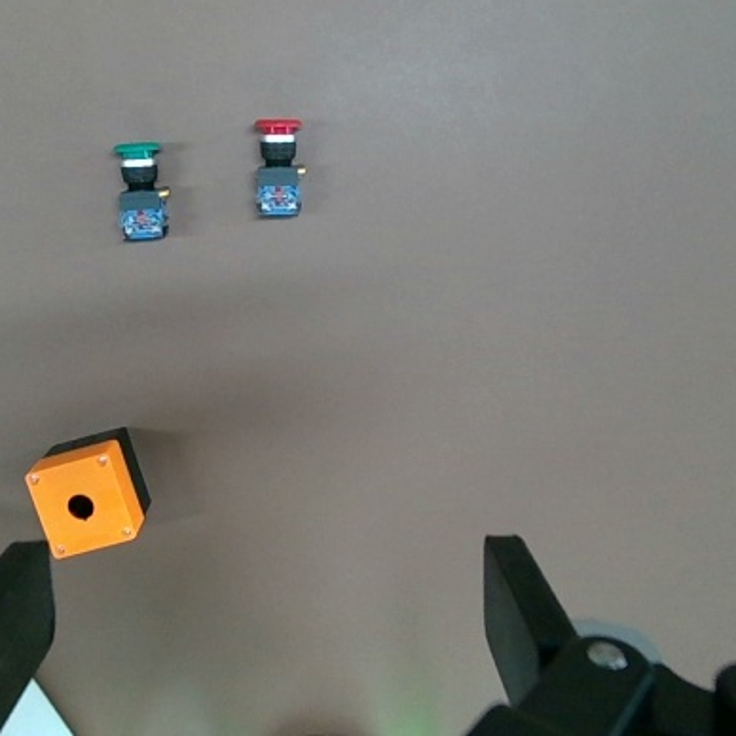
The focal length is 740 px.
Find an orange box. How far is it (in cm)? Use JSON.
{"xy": [90, 496], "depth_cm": 59.5}
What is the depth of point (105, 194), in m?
0.618
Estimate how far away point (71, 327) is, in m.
0.636
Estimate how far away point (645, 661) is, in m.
0.102
